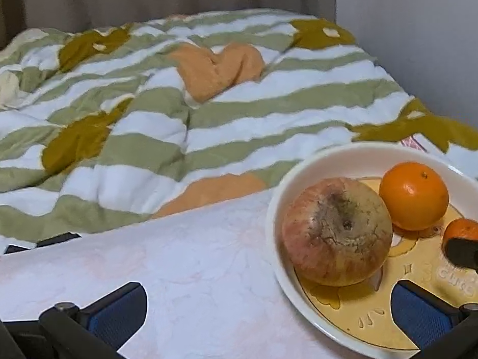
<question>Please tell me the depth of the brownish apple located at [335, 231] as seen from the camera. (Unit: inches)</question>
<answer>8.8 inches</answer>
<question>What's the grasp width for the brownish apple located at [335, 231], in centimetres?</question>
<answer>7.0 centimetres</answer>
